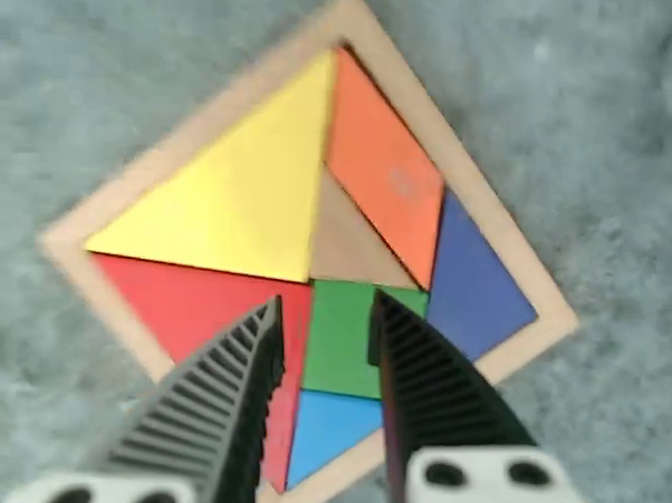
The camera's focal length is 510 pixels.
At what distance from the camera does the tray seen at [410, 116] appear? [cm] Somewhere near 14.3 centimetres.
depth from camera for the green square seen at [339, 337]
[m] Approximately 0.162 metres.
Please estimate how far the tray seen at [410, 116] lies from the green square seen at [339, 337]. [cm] Best guess: 7.1 centimetres.
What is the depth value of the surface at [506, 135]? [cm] Maybe 14.6 centimetres.
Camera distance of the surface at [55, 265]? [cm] Its depth is about 14.9 centimetres.
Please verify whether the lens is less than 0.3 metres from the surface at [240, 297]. Yes
